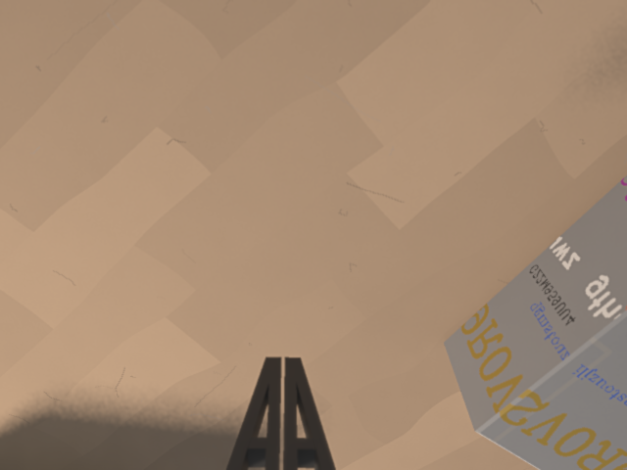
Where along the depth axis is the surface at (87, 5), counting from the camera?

~0.14 m.

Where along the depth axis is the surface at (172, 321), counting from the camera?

~0.18 m.

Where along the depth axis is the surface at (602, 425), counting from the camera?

~0.15 m.

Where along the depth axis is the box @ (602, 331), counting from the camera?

~0.14 m.

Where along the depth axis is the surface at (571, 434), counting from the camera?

~0.15 m.

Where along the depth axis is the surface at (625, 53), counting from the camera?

~0.15 m.

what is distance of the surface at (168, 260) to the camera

~0.17 m.

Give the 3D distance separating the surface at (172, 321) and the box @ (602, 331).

~0.13 m.

